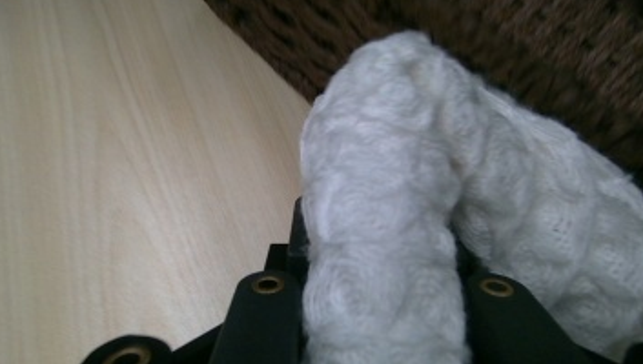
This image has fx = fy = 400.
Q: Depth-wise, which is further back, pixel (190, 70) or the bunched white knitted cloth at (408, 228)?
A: pixel (190, 70)
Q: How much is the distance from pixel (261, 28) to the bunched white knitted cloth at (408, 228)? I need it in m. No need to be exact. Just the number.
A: 0.12
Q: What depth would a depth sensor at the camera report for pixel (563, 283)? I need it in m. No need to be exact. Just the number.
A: 0.08
